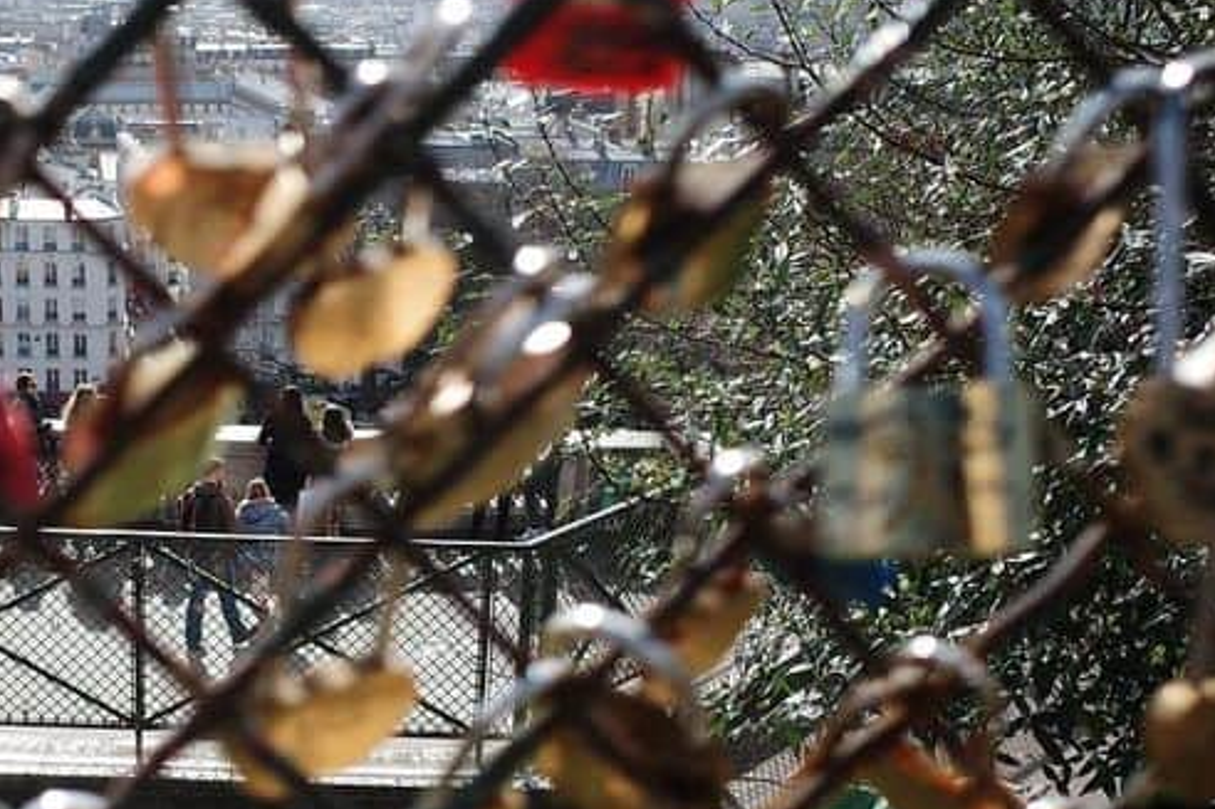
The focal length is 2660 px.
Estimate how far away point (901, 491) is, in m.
0.497
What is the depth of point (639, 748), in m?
0.528
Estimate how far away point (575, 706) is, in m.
0.518
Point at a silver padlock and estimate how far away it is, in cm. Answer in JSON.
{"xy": [926, 439], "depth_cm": 49.7}
